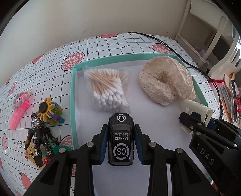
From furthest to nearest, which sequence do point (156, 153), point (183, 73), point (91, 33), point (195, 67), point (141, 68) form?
point (91, 33), point (195, 67), point (141, 68), point (183, 73), point (156, 153)

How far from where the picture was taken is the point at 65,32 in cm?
21.2

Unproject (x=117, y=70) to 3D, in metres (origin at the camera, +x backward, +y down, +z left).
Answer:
(-0.141, -0.051, 0.004)

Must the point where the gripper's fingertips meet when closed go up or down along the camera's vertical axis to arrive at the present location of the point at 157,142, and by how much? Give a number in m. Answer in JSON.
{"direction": "down", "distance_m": 0.021}

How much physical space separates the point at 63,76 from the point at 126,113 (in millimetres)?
154

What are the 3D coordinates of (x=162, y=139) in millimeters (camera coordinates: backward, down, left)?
(-118, 53, -61)

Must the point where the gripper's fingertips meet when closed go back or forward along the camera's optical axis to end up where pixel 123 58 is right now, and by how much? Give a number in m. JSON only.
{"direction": "forward", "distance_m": 0.027}

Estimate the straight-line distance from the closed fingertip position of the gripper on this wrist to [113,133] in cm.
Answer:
3.2

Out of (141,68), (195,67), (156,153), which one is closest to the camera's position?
(156,153)

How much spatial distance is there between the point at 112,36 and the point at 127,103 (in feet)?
0.789

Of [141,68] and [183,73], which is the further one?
[141,68]

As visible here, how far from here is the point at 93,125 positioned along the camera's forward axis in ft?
0.406

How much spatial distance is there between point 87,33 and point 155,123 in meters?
0.351

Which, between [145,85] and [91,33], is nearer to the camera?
[145,85]

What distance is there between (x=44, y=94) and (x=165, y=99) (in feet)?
0.753

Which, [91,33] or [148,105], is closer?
[148,105]

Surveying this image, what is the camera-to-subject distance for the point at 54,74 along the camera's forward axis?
0.168m

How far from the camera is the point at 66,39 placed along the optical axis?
235 mm

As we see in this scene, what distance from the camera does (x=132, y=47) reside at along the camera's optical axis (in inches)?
8.22

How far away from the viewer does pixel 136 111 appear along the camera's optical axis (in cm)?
13.5

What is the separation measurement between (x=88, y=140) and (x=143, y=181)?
0.324 feet

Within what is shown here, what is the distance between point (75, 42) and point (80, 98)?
21.9cm

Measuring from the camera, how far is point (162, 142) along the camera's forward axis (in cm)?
11.7

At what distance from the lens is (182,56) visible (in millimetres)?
213

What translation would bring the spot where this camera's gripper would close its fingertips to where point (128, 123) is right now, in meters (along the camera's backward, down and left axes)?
(0.024, -0.011, -0.010)

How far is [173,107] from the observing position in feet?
0.454

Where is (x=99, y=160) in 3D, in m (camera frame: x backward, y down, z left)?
(-0.064, 0.047, 0.016)
